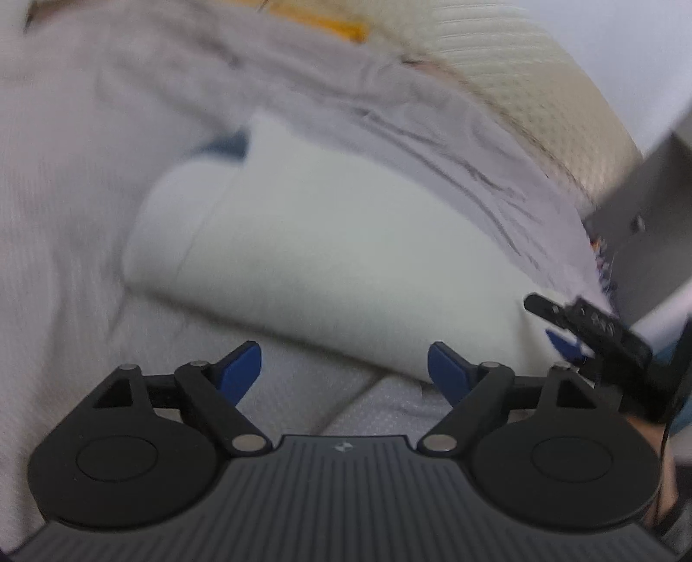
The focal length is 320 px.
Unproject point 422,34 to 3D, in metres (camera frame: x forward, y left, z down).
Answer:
(0.778, -0.228, -0.722)

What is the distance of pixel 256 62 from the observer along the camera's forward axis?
0.499 meters

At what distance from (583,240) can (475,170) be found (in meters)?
0.498

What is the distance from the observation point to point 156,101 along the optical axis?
30.4cm

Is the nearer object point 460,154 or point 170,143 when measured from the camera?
point 170,143

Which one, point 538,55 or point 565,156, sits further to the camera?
point 565,156

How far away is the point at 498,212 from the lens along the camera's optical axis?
24.89 inches

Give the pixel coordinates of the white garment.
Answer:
(325, 260)

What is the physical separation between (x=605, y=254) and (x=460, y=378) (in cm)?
177.0

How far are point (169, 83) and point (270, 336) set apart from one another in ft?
1.221

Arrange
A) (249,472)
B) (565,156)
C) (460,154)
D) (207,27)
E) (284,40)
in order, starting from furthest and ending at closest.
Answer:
1. (565,156)
2. (460,154)
3. (284,40)
4. (207,27)
5. (249,472)

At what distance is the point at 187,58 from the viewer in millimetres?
398

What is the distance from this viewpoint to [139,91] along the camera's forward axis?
0.975 ft

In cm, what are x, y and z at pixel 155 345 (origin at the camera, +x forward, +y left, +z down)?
(16.9, 11.7, 4.5)

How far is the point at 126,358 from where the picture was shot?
0.154 metres

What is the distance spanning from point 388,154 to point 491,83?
2.190 ft

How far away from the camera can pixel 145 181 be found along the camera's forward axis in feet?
0.778

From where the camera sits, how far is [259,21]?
1.655 ft
